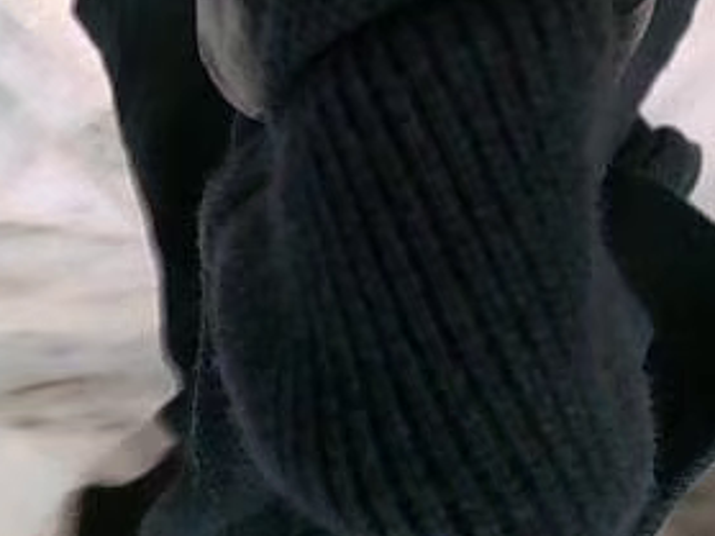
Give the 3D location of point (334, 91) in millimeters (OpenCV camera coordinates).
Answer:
(-1, -10, 55)

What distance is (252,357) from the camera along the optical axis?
0.062 meters

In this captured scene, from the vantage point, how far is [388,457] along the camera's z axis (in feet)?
0.185

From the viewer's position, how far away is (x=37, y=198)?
0.903m

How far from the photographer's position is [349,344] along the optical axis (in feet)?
0.182

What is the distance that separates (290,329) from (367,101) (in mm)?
14

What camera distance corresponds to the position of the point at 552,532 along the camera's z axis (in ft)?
0.184

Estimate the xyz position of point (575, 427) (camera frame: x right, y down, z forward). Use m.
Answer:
(0.012, 0.008, 0.055)

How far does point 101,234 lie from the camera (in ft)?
3.086

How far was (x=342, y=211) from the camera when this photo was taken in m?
0.055

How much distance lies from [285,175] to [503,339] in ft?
0.053

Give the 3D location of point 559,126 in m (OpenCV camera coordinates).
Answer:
(0.011, -0.008, 0.055)

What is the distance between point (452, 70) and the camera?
2.08 inches

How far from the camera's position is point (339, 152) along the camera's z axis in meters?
0.055

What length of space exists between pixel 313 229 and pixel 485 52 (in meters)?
0.013

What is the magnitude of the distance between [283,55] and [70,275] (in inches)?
37.02

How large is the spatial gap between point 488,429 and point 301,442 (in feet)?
0.037
